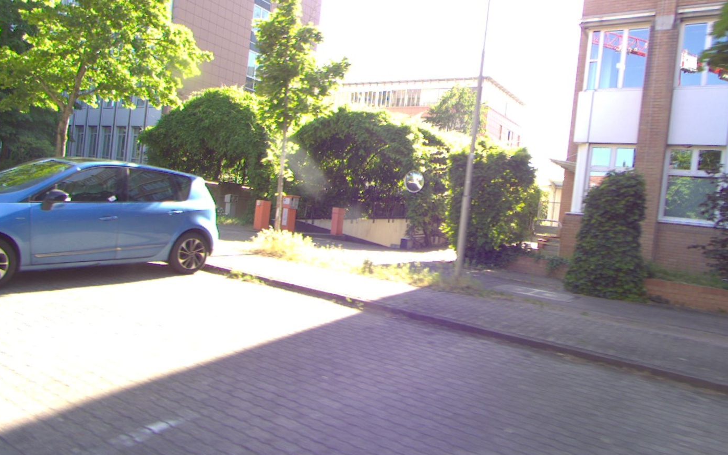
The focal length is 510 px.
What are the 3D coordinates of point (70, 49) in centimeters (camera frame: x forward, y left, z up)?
(1735, 927, 546)

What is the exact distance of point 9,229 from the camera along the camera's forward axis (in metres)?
6.47

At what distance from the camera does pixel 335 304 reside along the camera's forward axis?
719 centimetres

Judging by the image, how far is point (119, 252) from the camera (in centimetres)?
753

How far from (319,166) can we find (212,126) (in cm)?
544

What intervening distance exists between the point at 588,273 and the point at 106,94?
1641 centimetres

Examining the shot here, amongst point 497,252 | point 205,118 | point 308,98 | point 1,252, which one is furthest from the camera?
point 205,118

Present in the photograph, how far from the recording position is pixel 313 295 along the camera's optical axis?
24.9ft

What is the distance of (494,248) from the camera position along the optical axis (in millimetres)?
13694

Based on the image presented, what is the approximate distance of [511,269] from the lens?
45.1ft

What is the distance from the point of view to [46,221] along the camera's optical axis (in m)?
6.77

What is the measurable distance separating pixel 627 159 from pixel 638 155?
10.8 feet

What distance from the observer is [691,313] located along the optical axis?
8947 millimetres

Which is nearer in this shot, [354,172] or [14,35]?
[354,172]

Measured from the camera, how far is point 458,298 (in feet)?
26.2

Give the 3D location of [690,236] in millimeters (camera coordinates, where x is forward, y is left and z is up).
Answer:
(13678, -9186, -242)

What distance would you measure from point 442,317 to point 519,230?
27.4 ft

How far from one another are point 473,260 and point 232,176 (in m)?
21.9

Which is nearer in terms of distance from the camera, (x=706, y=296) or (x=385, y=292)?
(x=385, y=292)

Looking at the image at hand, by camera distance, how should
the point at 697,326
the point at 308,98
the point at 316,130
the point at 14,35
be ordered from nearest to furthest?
the point at 697,326 < the point at 308,98 < the point at 316,130 < the point at 14,35

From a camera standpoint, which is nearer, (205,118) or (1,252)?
(1,252)

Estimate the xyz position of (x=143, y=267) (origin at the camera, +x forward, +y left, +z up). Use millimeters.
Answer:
(8905, 3615, -644)

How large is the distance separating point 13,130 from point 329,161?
18.3 metres
